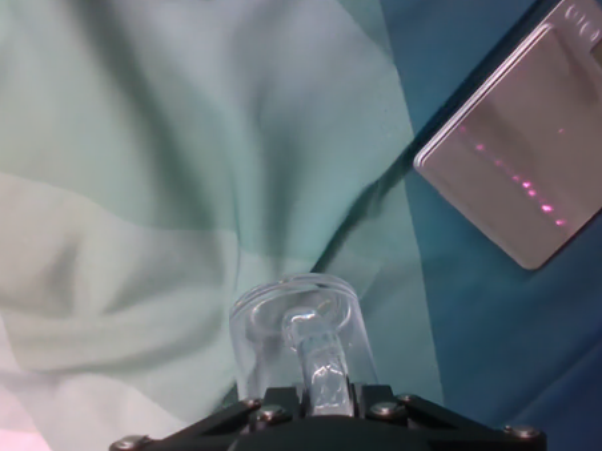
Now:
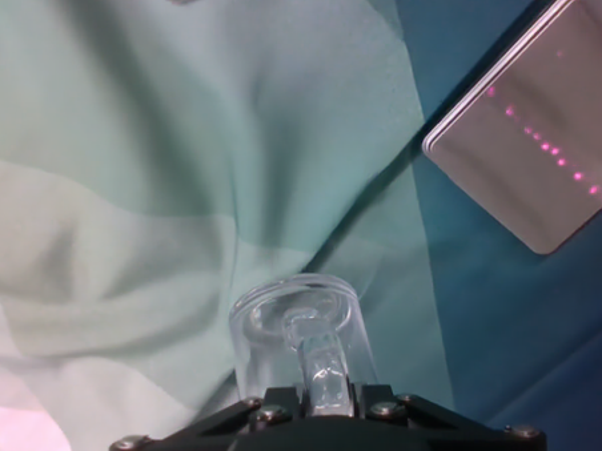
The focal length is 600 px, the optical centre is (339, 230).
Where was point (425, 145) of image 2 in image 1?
[417, 161]
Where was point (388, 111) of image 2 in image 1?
[381, 128]
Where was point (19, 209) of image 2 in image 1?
[27, 222]
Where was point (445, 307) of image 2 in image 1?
[438, 324]
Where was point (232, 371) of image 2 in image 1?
[233, 384]
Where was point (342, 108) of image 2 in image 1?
[339, 126]
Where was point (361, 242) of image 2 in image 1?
[357, 257]
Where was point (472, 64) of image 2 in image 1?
[458, 86]
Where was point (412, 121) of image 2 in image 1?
[402, 136]
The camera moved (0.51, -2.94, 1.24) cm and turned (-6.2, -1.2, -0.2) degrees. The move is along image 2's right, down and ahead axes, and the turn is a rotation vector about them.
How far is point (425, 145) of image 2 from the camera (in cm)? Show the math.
In image 1: (417, 161)
Lens distortion: small
Corrected for the turn = (417, 161) rotated by (6.2, 1.2, 0.2) degrees = (432, 94)
Shift in y = 94 - 145 = -51 px
Pixels from centre = 94 - 230 = -136 px
Depth = (focal length * move down - pixels from centre * move ahead) / shift = (600 * (-2.94) - (-136) * 1.24) / (-51) = (-1764 - (-168.64)) / (-51) = -1595.36 / (-51) = 31.3 cm
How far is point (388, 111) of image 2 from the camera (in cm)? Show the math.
In image 1: (381, 128)
Lens distortion: small
Corrected for the turn = (381, 128) rotated by (6.2, 1.2, 0.2) degrees = (395, 60)
Shift in y = 60 - 111 = -51 px
Pixels from centre = 60 - 230 = -170 px
Depth = (focal length * move down - pixels from centre * move ahead) / shift = (600 * (-2.94) - (-170) * 1.24) / (-51) = (-1764 - (-210.8)) / (-51) = -1553.2 / (-51) = 30.5 cm
